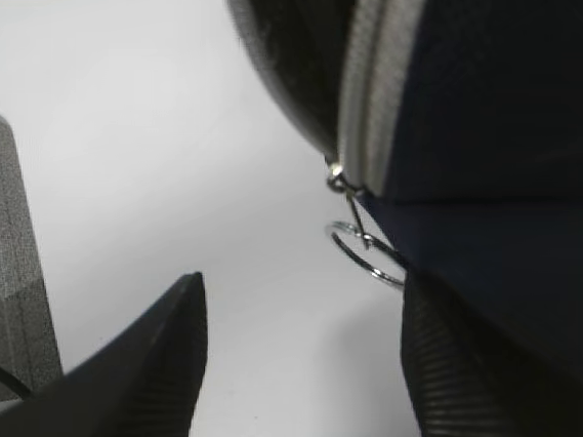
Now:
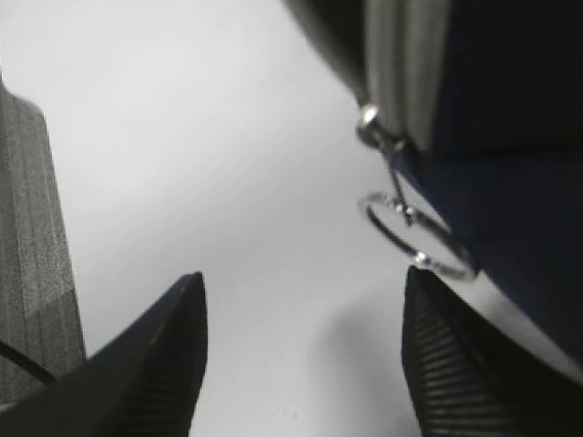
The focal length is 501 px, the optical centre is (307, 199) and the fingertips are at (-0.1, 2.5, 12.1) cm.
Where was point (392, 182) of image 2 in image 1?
[354, 215]
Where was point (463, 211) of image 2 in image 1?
[413, 240]
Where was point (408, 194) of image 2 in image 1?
[365, 225]
